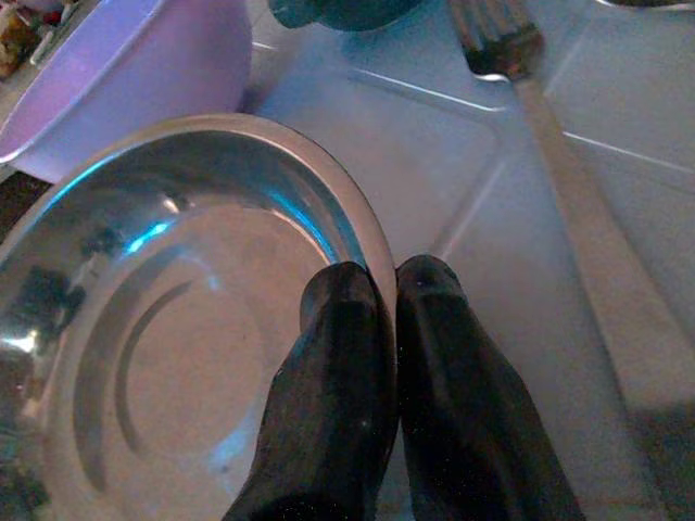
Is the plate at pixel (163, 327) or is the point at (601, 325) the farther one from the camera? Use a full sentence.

Seen from the camera, of the plate at pixel (163, 327) and the point at (601, 325) the further one is the plate at pixel (163, 327).

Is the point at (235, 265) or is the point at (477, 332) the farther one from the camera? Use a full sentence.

Seen from the camera, of the point at (235, 265) and the point at (477, 332) the further one is the point at (235, 265).

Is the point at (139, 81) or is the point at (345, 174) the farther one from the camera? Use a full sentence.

Seen from the camera, of the point at (139, 81) and the point at (345, 174) the further one is the point at (139, 81).

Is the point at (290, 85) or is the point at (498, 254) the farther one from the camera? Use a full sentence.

Seen from the camera, of the point at (290, 85) and the point at (498, 254) the further one is the point at (290, 85).

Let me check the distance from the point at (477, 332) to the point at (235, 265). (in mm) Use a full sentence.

The distance of the point at (477, 332) from the point at (235, 265) is about 90 mm.

